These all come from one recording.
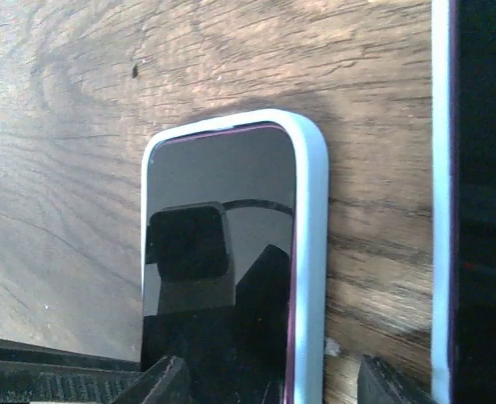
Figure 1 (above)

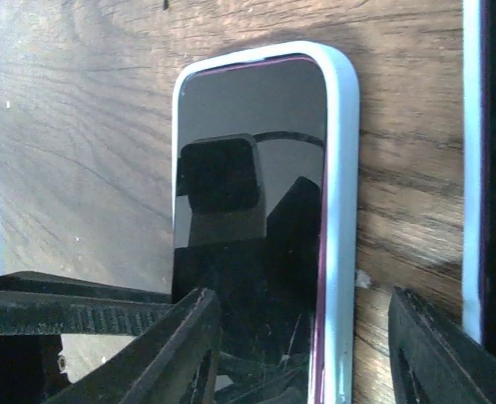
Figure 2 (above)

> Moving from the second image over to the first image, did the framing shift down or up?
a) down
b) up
b
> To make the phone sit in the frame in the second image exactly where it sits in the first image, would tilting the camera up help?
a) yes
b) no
a
